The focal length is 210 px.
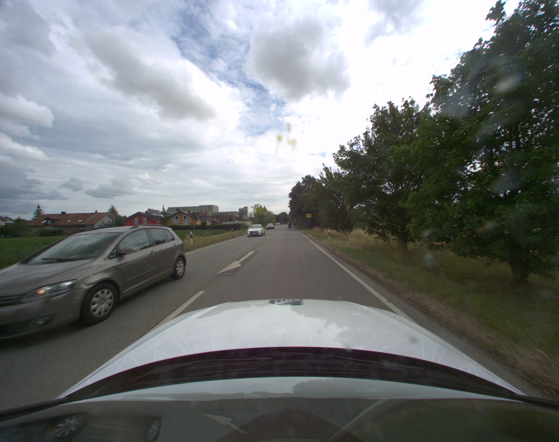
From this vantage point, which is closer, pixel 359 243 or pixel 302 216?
pixel 359 243

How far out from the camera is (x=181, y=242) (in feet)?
21.4

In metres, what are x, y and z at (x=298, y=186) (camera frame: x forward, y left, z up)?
(44.13, -3.14, 7.01)

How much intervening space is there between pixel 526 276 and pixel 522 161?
9.27 ft

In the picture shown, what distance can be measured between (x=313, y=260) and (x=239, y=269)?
2902 mm

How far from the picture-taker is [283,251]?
10842 mm

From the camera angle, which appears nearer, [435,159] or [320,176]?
[435,159]

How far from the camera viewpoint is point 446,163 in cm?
429

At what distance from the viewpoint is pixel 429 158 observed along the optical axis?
500cm

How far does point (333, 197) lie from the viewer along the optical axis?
17.7 m

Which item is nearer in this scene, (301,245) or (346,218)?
(301,245)

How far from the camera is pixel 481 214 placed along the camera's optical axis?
457 cm

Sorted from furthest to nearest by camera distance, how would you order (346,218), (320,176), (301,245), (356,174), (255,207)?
(255,207), (346,218), (320,176), (301,245), (356,174)

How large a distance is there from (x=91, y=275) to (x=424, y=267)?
303 inches

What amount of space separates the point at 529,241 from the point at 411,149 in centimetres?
294

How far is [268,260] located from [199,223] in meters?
64.7

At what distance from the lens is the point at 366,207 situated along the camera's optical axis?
34.2 feet

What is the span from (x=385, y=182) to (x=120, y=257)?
31.1 ft

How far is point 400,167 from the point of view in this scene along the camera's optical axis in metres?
7.84

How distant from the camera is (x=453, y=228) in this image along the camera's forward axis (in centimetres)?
477

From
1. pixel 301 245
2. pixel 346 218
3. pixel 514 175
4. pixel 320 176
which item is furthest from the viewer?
pixel 346 218

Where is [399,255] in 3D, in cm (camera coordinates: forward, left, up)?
(760, -423, -129)

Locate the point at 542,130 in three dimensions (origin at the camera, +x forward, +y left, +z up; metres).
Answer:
(4.13, -5.12, 1.74)
